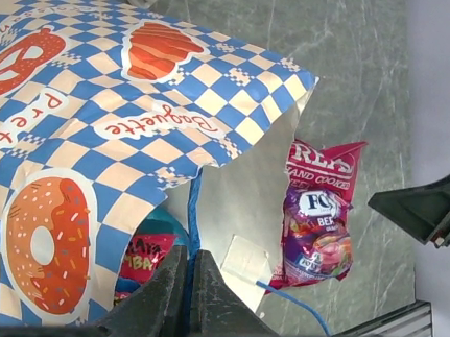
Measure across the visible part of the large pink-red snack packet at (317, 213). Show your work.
Physical size: about 19.0 cm
Edge pixels: (310, 284), (325, 149)
Size in pixels = sqrt((325 - 310)^2 + (284 - 149)^2) = 136 px
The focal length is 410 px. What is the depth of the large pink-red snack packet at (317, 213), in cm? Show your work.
Distance = focal length * physical size / size in pixels = 410 * 19.0 / 136 = 57.3 cm
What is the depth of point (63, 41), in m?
0.231
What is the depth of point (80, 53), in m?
0.221
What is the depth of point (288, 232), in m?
0.546
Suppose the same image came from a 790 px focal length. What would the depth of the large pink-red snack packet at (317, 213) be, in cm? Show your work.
Distance = focal length * physical size / size in pixels = 790 * 19.0 / 136 = 110.4 cm
